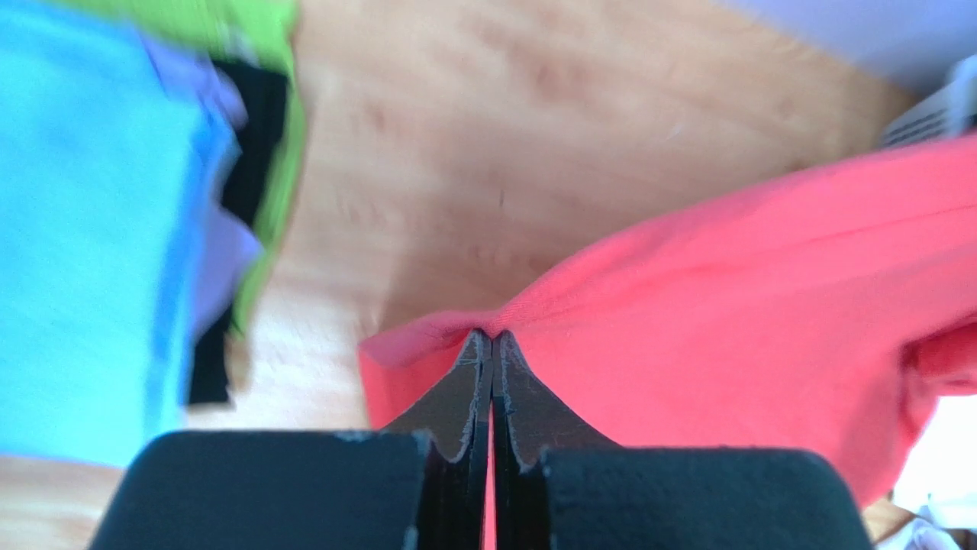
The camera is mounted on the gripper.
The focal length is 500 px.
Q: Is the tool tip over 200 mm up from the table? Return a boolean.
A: True
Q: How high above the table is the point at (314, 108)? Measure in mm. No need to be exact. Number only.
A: 0
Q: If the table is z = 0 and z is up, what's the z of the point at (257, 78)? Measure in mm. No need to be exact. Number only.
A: 73
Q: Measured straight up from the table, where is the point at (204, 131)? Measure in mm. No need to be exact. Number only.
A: 131
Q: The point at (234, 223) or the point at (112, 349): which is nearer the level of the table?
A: point at (234, 223)
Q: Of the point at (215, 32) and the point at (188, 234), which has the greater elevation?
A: point at (188, 234)
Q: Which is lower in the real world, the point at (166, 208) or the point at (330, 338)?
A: point at (330, 338)
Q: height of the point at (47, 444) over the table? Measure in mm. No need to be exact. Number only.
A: 106
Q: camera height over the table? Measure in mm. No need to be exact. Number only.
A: 429
